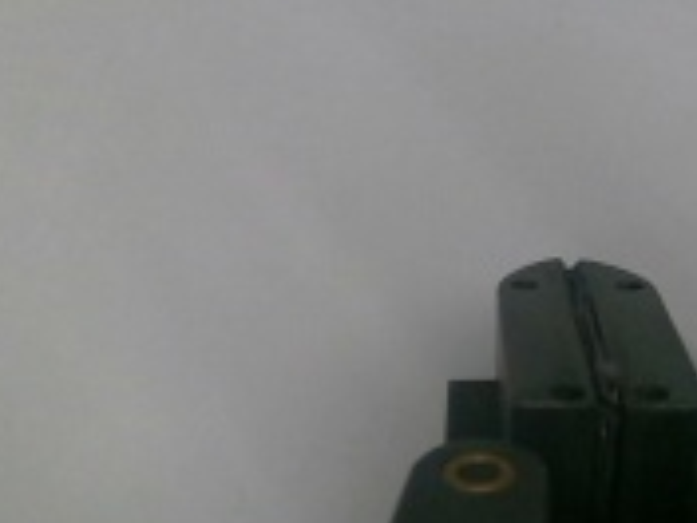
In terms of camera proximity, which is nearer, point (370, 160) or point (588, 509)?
point (588, 509)

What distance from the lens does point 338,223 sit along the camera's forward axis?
12.2 centimetres

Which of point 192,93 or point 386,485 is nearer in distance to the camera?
point 386,485

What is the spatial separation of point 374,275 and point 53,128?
51mm

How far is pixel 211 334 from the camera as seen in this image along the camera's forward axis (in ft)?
0.384

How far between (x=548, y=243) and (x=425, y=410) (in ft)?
0.096

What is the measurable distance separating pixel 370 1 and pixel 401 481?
75 millimetres

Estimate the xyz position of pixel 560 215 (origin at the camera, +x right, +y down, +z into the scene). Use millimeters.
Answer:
(30, -6, 119)

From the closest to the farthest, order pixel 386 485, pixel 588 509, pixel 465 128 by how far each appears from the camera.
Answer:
pixel 588 509, pixel 386 485, pixel 465 128

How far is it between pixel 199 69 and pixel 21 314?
0.043 metres

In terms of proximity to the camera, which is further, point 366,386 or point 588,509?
point 366,386

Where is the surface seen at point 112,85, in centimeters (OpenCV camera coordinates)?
(-3.4, -2.6, 13.4)

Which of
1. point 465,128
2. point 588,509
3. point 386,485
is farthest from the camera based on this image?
point 465,128

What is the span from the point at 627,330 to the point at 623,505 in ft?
0.060

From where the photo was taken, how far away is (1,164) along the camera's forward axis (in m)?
0.130

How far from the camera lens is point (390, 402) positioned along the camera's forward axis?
0.111 meters

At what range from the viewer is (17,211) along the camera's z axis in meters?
0.127

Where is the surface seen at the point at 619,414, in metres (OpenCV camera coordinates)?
(0.024, 0.013, 0.073)

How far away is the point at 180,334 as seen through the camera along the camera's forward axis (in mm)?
118

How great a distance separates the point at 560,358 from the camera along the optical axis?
0.080 metres

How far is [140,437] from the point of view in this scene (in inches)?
4.42

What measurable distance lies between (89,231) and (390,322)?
0.043m

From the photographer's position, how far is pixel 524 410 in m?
0.075
